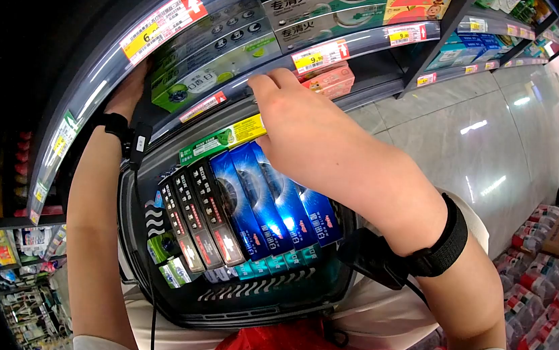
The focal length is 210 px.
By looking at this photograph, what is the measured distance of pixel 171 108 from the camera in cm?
32.6

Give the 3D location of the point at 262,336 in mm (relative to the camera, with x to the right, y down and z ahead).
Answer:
(-35, 275, 274)

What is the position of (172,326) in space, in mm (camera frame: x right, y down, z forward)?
(-236, 315, 308)

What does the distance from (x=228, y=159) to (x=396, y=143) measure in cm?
56.5

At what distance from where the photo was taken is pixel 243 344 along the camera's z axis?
0.30 m

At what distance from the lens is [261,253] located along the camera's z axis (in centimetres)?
30.6

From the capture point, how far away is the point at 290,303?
0.929 feet

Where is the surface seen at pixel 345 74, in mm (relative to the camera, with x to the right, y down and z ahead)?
(163, -255, 462)

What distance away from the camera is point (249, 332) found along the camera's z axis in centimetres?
30.4

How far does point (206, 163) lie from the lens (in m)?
0.32

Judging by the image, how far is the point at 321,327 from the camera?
0.28 m

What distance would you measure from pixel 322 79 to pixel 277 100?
0.40 meters

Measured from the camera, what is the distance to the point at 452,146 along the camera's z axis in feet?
1.91

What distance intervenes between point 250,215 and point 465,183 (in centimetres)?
80.6

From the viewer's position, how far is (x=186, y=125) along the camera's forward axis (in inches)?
13.40
